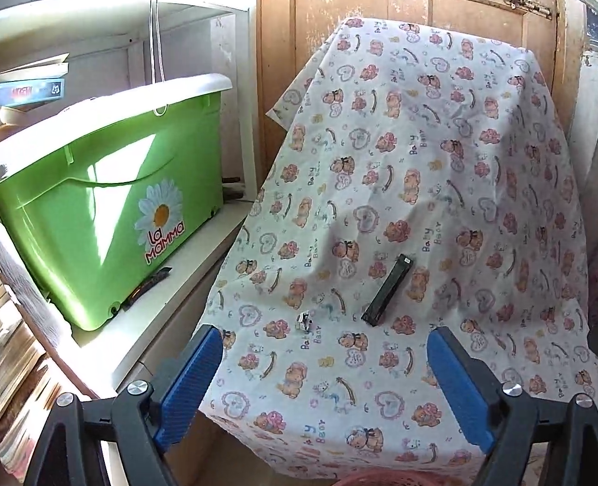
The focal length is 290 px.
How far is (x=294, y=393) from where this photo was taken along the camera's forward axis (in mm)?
287

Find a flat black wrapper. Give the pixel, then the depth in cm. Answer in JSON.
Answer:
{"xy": [388, 290], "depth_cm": 35.9}

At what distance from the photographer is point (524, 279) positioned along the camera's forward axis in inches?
12.39

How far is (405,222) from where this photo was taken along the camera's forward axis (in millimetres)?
345

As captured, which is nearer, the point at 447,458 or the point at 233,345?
the point at 447,458

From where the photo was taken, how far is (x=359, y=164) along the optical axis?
0.398m

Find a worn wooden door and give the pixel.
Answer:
[348,17]

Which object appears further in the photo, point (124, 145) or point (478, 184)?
point (478, 184)

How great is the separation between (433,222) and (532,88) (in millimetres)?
341

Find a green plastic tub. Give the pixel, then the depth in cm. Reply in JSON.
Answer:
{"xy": [105, 200], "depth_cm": 29.4}

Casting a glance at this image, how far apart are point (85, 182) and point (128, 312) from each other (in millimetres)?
200

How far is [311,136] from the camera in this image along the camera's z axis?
44.9 centimetres

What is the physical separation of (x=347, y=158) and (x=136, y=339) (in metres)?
0.391

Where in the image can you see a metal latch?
(527, 4)

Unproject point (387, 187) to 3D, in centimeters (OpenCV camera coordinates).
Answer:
(11.6, -7.4, 36.4)

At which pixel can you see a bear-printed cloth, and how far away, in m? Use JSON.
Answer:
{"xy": [418, 181], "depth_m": 0.338}

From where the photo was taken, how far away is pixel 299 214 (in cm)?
43.7

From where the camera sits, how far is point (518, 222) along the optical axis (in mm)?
316

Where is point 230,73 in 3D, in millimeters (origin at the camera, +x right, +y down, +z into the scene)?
(-144, -339, 496)

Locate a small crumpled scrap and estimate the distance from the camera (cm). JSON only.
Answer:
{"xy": [305, 321], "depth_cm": 36.6}

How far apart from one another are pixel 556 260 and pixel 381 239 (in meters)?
0.327

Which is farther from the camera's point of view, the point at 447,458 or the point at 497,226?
the point at 497,226

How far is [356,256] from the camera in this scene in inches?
14.86
